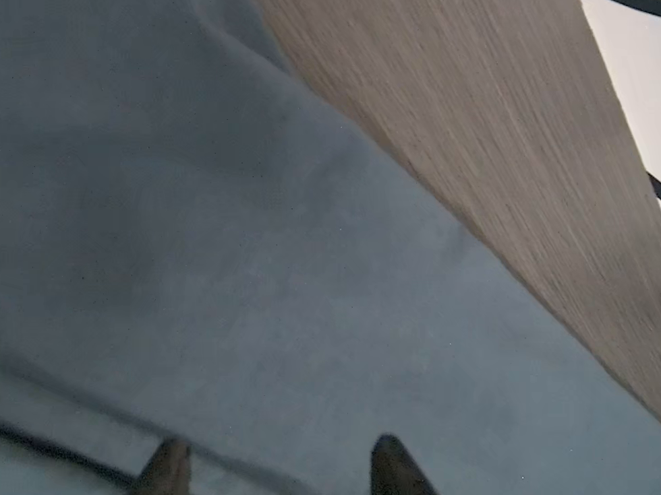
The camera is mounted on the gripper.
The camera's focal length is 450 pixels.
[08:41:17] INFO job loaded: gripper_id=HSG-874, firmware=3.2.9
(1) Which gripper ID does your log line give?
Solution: HSG-874
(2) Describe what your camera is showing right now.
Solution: A large piece of blue-grey fabric lies across most of the view, with a brown wood-grain surface and something white at the upper right, and two dark gripper tips at the bottom edge.
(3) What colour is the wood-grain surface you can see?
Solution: Greyish brown
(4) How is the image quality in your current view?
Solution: The picture is rather dim and soft, with the gripper tips looking blurry.
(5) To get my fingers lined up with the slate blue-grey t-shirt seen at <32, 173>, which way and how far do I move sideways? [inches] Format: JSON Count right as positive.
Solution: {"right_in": -2}
